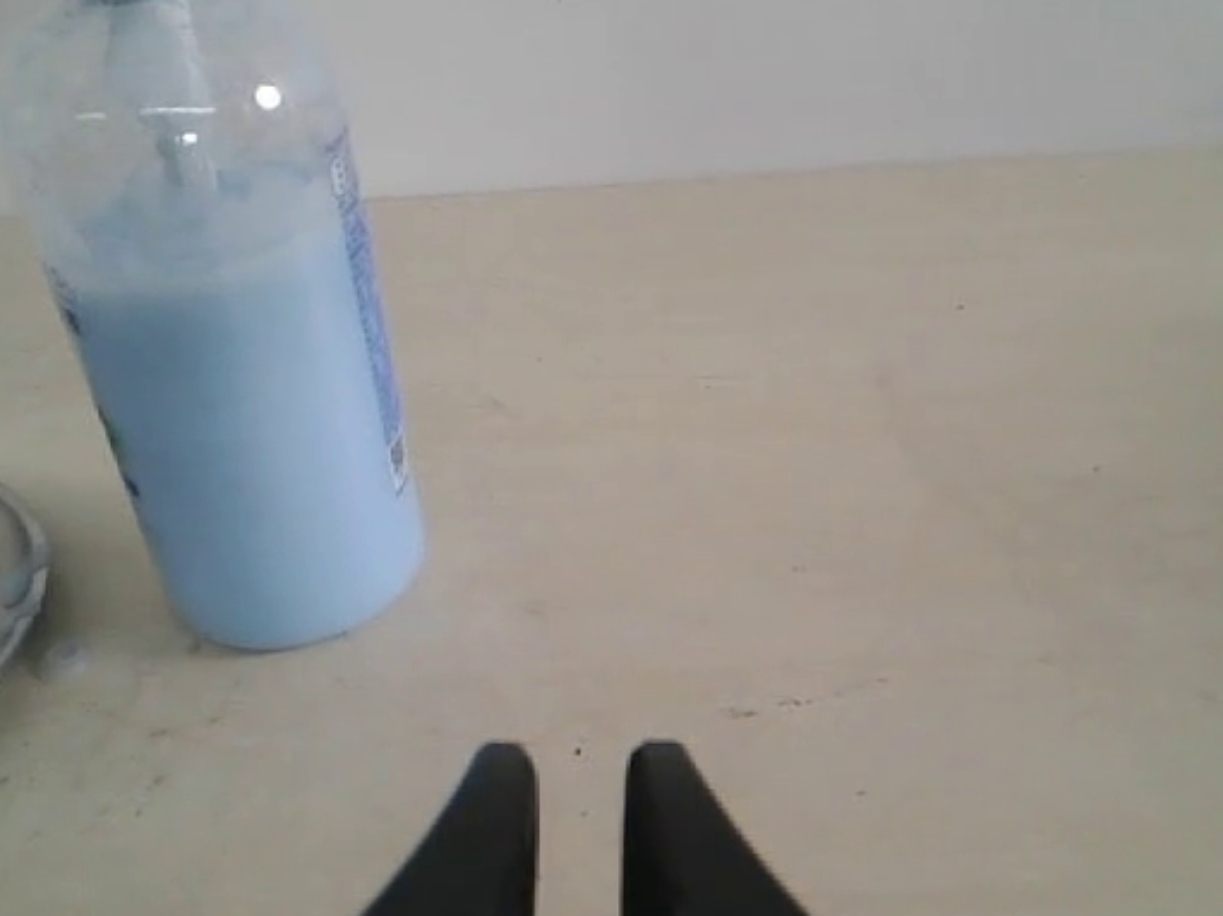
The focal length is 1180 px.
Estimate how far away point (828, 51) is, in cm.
61.6
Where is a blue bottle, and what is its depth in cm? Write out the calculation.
Position in the image: (176, 137)
Edge pixels: (75, 340), (373, 269)
Apparent size = sqrt((373 - 75)^2 + (340 - 269)^2) = 306 px
Actual size ≈ 8.2 cm
Distance = focal length * actual size / apparent size = 1180 * 8.2 / 306 = 31.6 cm
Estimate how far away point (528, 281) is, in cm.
58.1
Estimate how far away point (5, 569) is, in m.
0.41
